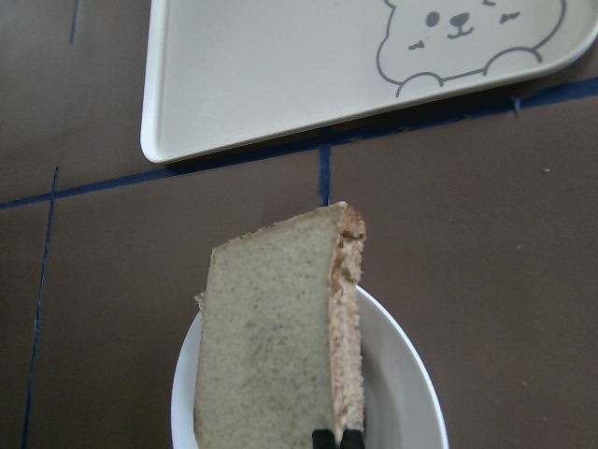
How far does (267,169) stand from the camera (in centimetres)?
35.4

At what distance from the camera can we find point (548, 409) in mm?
217

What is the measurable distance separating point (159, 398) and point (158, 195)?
19.0cm

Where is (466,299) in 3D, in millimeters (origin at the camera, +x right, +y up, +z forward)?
(96, -44, 248)

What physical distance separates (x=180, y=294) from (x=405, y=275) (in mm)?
210

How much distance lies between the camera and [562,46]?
0.779ft

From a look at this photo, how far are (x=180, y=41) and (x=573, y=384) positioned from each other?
448 millimetres

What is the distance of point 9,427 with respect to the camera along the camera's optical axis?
0.52 metres

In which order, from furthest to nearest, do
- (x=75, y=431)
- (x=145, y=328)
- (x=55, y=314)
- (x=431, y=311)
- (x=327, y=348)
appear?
1. (x=55, y=314)
2. (x=75, y=431)
3. (x=145, y=328)
4. (x=431, y=311)
5. (x=327, y=348)

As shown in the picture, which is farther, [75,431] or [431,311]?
[75,431]

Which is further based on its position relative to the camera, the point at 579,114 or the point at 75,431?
the point at 75,431

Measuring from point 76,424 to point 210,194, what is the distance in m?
0.28

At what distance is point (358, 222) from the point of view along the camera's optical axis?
164mm

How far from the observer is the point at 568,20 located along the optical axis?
238 mm

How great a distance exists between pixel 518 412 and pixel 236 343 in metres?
0.15

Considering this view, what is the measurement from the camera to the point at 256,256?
0.20 meters

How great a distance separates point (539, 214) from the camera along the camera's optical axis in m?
0.23

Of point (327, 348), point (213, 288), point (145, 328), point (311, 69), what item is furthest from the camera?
point (145, 328)

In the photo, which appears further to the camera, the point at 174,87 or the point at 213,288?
the point at 174,87

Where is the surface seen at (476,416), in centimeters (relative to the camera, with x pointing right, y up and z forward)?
(9.6, -10.6, 23.6)

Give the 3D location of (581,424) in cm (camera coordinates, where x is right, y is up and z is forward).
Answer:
(13.7, -9.8, 20.9)

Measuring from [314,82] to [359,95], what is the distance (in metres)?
0.04

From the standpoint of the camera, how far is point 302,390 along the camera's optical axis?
0.503 ft
